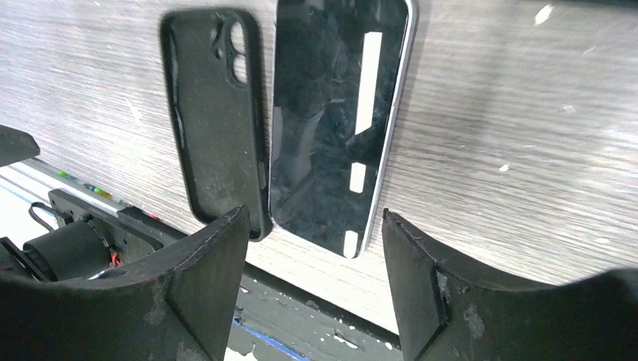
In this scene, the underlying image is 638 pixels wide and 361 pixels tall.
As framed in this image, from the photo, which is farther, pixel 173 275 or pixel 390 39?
pixel 390 39

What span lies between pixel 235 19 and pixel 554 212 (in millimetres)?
193

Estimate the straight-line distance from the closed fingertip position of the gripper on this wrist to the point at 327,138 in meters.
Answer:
0.052

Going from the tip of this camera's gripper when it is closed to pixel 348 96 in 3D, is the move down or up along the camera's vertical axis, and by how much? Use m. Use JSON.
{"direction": "up", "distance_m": 0.060}

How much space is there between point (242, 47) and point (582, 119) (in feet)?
0.569

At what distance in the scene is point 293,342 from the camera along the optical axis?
26.9 cm

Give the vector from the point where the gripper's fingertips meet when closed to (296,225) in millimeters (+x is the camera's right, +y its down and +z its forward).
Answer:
(-13, 11, 63)

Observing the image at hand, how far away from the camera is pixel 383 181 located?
7.02 inches

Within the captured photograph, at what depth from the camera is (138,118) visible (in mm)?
268

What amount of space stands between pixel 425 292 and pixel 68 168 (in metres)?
0.424

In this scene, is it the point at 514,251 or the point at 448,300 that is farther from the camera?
the point at 514,251

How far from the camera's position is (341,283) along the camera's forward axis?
221 mm

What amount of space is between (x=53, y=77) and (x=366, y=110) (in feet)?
1.066

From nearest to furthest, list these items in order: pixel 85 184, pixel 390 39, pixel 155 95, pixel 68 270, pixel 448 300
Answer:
pixel 448 300, pixel 390 39, pixel 155 95, pixel 68 270, pixel 85 184

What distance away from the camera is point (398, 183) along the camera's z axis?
17.5 centimetres

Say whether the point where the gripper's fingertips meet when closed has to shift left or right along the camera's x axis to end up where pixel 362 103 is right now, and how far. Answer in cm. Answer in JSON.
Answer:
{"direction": "right", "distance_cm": 2.4}

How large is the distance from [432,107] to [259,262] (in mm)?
175

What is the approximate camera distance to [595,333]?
0.129ft

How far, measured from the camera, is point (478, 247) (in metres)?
0.166

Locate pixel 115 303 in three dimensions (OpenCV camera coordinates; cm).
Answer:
(-3.4, 2.0, 5.4)

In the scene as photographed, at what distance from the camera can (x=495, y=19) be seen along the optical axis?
12.9cm

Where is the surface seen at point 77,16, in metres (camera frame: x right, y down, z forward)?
(-0.196, -0.134, 0.260)

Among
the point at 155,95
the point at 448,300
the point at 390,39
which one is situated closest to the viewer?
the point at 448,300

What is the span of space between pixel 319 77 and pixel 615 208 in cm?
14.4

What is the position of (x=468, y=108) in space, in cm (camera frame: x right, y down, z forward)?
(6.6, -3.3, 14.5)

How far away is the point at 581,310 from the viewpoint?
0.041 m

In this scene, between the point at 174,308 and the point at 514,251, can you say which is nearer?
the point at 174,308
